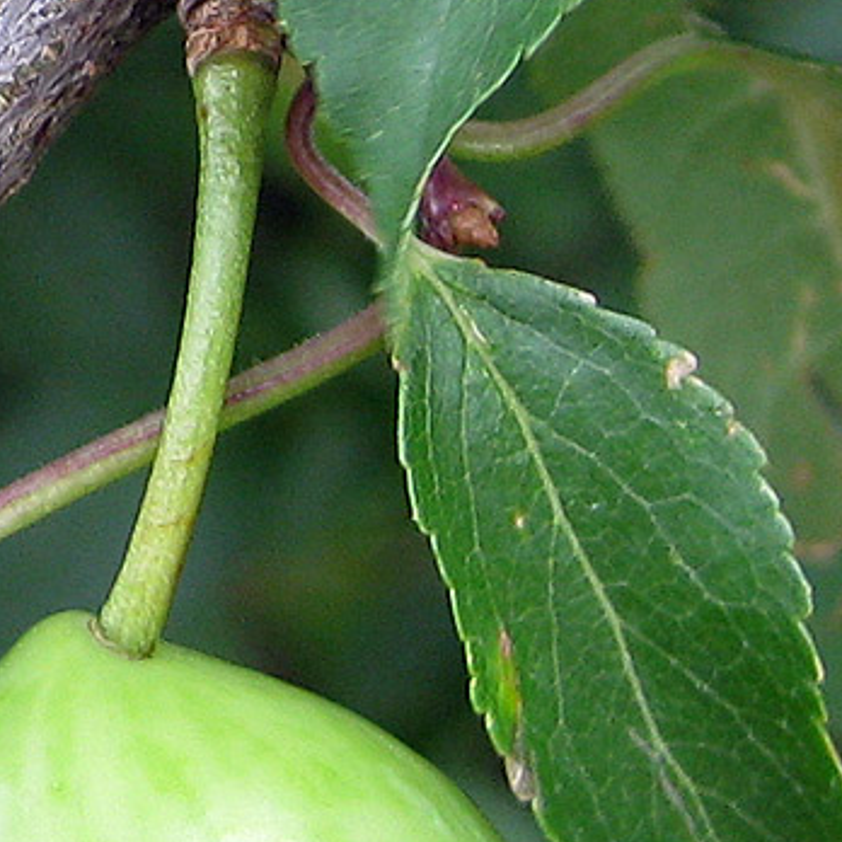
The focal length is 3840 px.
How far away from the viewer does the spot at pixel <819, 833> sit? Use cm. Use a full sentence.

Along the camera's viewing axis, the spot at pixel <819, 833> is 10.6 cm out.

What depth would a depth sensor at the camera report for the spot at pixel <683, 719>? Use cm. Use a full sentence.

Measured from the camera, the spot at pixel <683, 719> is 10.6 cm away.

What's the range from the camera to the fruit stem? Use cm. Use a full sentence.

From the viewpoint of this photo, the fruit stem is 10.5 cm away.

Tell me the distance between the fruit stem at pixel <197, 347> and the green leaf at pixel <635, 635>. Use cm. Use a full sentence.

As the crow flies, the fruit stem at pixel <197, 347> to the green leaf at pixel <635, 635> is 1.4 cm.

